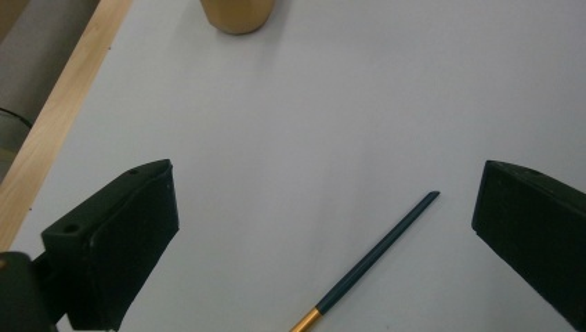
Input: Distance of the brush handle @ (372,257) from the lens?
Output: 196 millimeters.
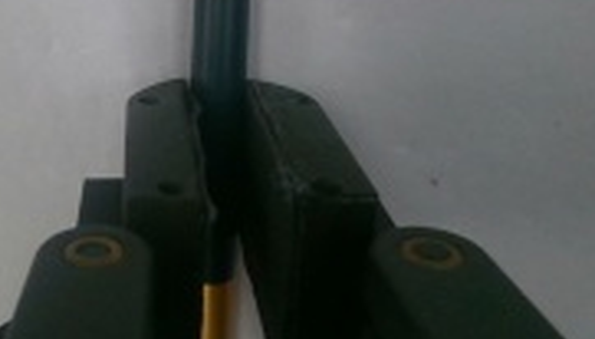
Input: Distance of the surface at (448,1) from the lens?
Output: 106 millimeters.
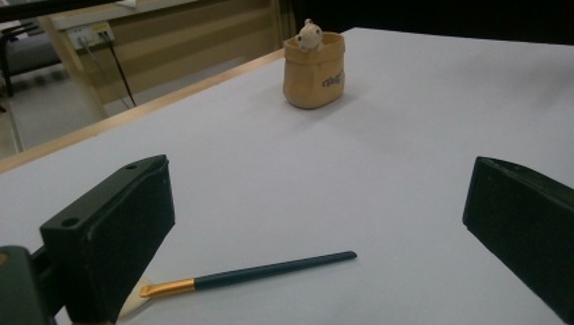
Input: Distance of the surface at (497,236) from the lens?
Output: 81 millimeters.
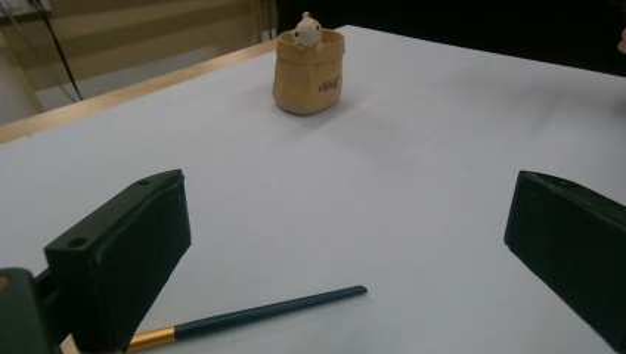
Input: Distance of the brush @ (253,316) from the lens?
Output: 181 millimeters.
